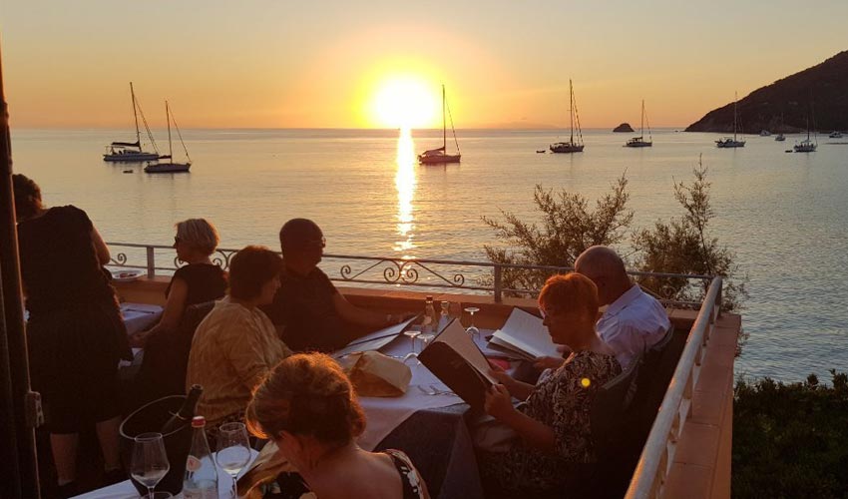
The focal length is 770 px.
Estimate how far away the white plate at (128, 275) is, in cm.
749.4
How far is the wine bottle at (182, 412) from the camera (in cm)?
228.9
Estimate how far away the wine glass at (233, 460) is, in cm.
256.6
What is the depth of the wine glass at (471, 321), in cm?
502.0
